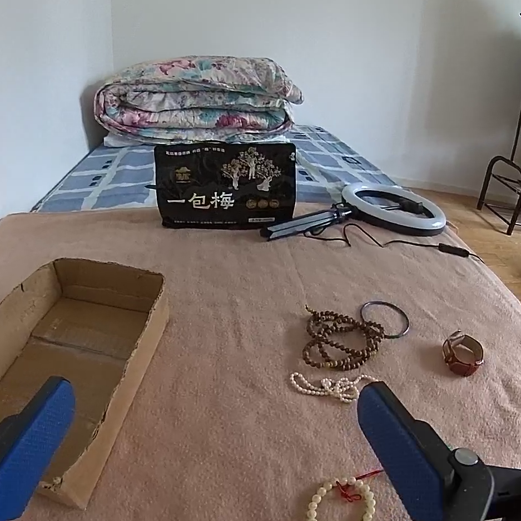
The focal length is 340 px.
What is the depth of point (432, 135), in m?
1.59
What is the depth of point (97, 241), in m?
0.57
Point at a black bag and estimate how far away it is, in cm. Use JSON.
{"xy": [224, 184], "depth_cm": 56.0}
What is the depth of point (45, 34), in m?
0.67
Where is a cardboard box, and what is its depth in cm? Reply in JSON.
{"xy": [56, 356], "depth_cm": 35.3}
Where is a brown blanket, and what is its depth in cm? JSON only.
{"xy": [228, 278], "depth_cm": 48.2}
